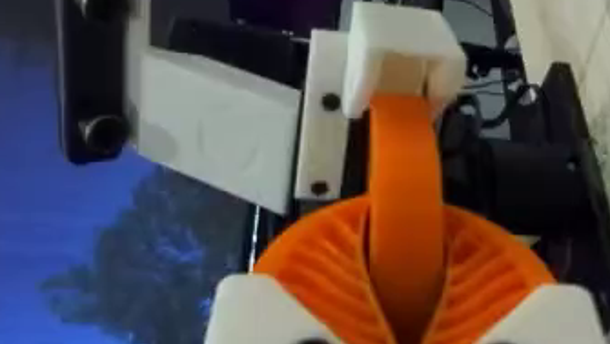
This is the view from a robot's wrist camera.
Input: how far is the spot at <157, 77> from the spot at <259, 170> in real life
Reply in plain English.
Output: As the crow flies, the spot at <259, 170> to the spot at <157, 77> is 0.067 m.
Input: Please tell me the depth of the spot at <519, 208> as seen from the camera. Reply in plain English.
Output: The z-distance from the camera to the spot at <519, 208> is 0.408 m.
Input: Estimate the real-world distance between the spot at <17, 268> and the spot at <536, 26>. Reply in plain English.
Output: The segment joining the spot at <17, 268> and the spot at <536, 26> has a length of 2.178 m.
Input: I'm trying to tell which is farther from the camera, the spot at <528, 201> or the spot at <259, 170>. Reply in plain English.
Output: In terms of distance to the camera, between the spot at <528, 201> and the spot at <259, 170> the larger belongs to the spot at <528, 201>.
Input: I want to know how far the spot at <17, 268> is from the camera. Reply in plain English.
Output: From where the picture was taken, the spot at <17, 268> is about 2.348 m away.
